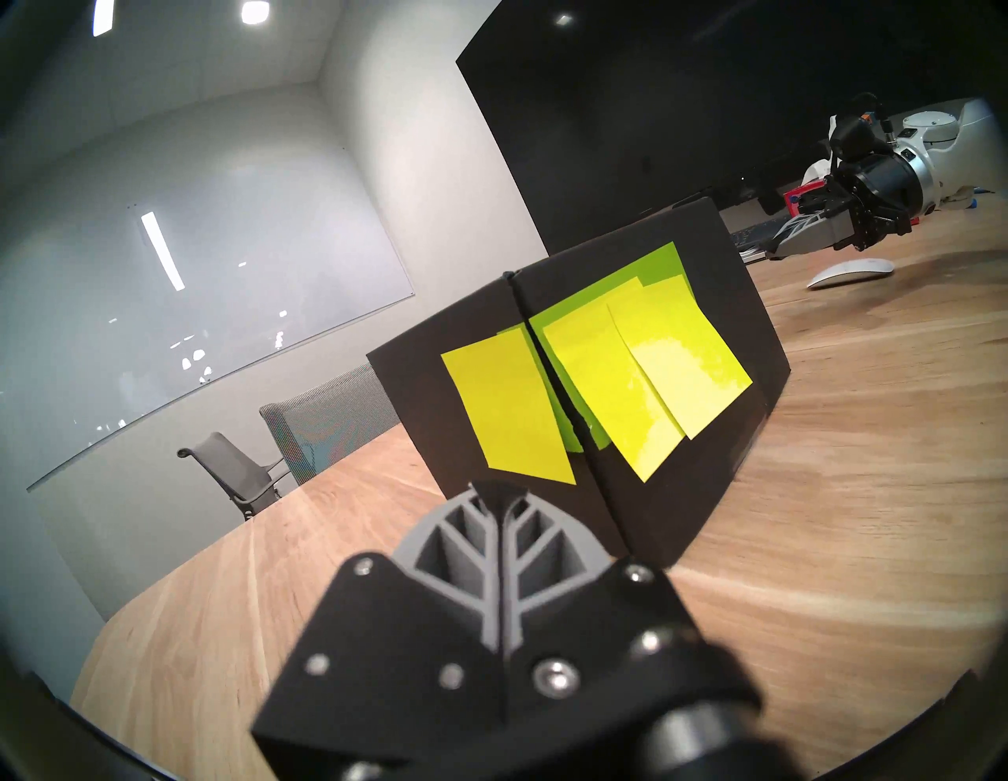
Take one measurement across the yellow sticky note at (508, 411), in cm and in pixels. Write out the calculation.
Actual span ≈ 7.8 cm
Edges: (481, 341), (534, 476)
Span in pixels = sqrt((534 - 481)^2 + (476 - 341)^2) = 145 px
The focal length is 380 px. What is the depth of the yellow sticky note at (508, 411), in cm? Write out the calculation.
Depth = focal length * actual span / span in pixels = 380 * 7.8 / 145 = 20.4 cm
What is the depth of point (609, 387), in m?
0.163
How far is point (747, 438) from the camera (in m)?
0.223
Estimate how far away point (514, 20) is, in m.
1.143
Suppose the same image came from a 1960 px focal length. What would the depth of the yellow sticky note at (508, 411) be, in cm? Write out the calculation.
Depth = focal length * actual span / span in pixels = 1960 * 7.8 / 145 = 105.4 cm
